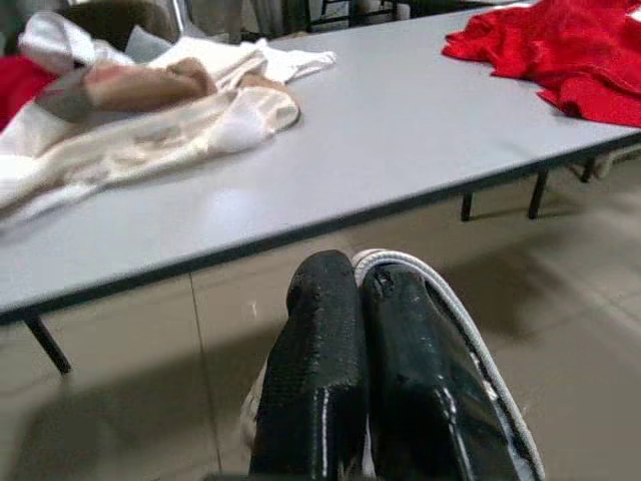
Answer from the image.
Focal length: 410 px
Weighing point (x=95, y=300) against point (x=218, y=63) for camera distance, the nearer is point (x=95, y=300).
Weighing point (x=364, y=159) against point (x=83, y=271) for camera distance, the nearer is point (x=83, y=271).
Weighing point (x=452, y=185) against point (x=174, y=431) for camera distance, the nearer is point (x=452, y=185).
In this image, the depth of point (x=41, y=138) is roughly 36.5 centimetres.
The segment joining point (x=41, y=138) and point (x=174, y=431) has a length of 76.0 centimetres.
